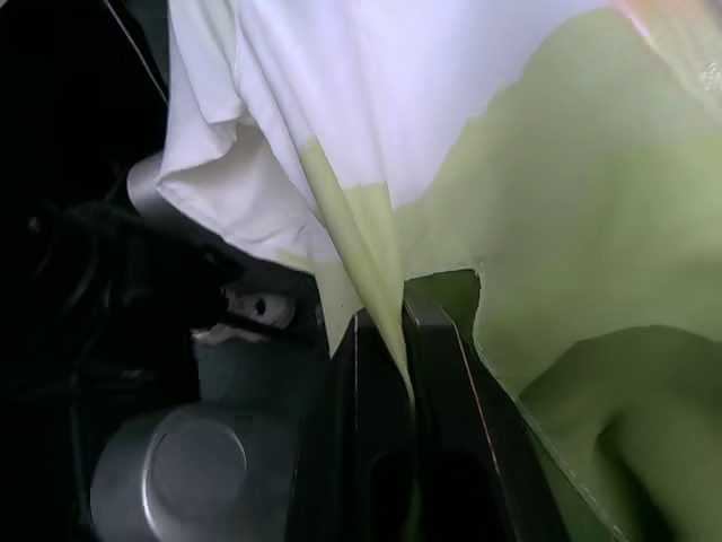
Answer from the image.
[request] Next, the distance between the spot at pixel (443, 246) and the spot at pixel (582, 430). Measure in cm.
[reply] 4.6 centimeters
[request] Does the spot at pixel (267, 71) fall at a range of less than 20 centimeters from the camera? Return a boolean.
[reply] True
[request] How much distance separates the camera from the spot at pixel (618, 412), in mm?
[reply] 79 millimeters
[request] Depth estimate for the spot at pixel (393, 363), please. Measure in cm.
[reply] 7.1 centimeters
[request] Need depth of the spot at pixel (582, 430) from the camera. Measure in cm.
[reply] 8.1 centimeters
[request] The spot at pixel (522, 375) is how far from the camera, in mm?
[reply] 89 millimeters
